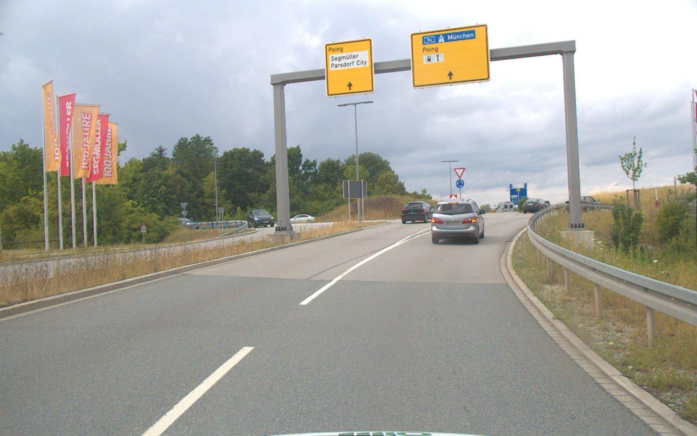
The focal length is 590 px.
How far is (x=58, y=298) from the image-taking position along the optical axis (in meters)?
9.24

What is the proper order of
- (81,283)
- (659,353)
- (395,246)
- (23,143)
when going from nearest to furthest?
(659,353) < (81,283) < (395,246) < (23,143)

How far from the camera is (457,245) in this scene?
2128 cm

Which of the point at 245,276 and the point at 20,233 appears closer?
the point at 245,276

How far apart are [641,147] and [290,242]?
26.6 m

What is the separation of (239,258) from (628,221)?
74.4 feet

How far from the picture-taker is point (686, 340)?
6.38 metres

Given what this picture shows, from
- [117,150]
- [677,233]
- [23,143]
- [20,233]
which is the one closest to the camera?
[677,233]

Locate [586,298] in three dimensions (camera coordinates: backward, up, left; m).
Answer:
(-9.91, -1.35, -3.93)

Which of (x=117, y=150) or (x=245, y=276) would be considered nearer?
(x=245, y=276)

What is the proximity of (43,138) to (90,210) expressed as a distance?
16.1 metres

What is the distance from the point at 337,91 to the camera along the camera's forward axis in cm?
2365

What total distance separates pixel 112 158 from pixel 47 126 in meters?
8.54

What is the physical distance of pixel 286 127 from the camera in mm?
24764

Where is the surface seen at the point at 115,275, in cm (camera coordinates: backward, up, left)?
(-1174, -117, 477)

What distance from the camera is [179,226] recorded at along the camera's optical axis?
5957cm

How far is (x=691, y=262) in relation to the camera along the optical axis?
27.5 m

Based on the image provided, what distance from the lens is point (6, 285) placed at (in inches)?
358

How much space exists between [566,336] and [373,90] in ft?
56.5

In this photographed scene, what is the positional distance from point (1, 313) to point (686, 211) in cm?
3502

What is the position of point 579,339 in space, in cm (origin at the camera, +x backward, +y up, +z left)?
(-714, -145, -274)

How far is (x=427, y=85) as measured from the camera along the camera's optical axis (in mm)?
22811

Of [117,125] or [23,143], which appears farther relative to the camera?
[23,143]
